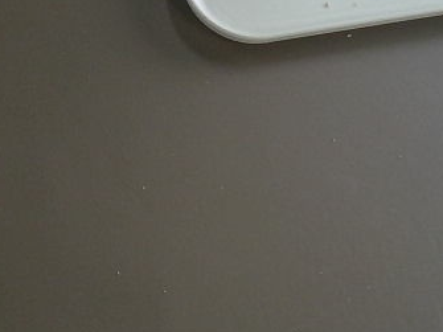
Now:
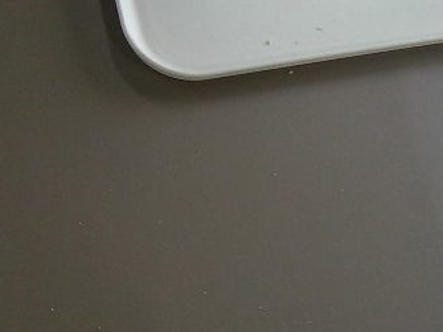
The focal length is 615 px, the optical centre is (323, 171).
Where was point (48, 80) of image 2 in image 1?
[110, 42]
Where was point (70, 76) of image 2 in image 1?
[132, 38]
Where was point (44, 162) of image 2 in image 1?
[109, 125]
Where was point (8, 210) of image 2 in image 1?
[76, 174]
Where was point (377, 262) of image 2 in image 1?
[436, 229]
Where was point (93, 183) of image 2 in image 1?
[157, 147]
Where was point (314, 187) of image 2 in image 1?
[374, 153]
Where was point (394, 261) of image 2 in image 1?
out of view
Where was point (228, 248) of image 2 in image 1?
[291, 213]
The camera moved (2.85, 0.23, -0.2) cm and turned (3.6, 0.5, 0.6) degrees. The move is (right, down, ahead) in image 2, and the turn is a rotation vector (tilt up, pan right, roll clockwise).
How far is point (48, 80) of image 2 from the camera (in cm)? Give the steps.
Match in image 1: (110, 42)
Lens distortion: small
Without the rotation = (110, 42) rotated by (-3.6, -0.5, -0.6) degrees = (105, 84)
Parallax in x = 105 - 48 = 57 px
Pixels from centre = 105 - 323 = -218 px
Depth = (focal length × move right - pixels from centre × move ahead) / parallax = (615 × 2.85 - (-218) × (-0.2)) / 57 = (1752.75 - 43.6) / 57 = 1709.15 / 57 = 30.0 cm
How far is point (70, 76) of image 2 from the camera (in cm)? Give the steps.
Match in image 1: (132, 38)
Lens distortion: small
Without the rotation = (132, 38) rotated by (-3.6, -0.5, -0.6) degrees = (127, 80)
Parallax in x = 127 - 70 = 57 px
Pixels from centre = 127 - 323 = -196 px
Depth = (focal length × move right - pixels from centre × move ahead) / parallax = (615 × 2.85 - (-196) × (-0.2)) / 57 = (1752.75 - 39.2) / 57 = 1713.55 / 57 = 30.1 cm
